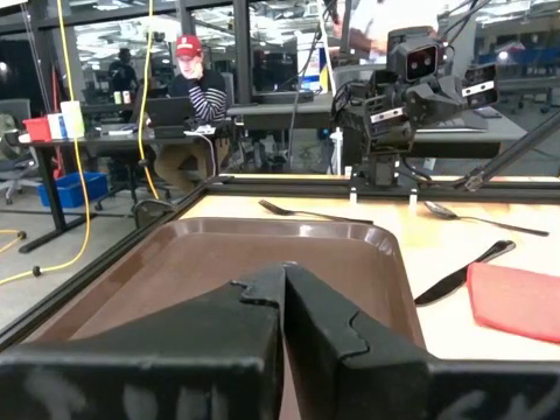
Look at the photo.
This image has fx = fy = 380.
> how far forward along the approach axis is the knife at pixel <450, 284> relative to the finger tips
Roughly 27.6 cm.
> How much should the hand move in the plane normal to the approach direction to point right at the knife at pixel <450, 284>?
Go 22.5 cm right and 16.4 cm down.
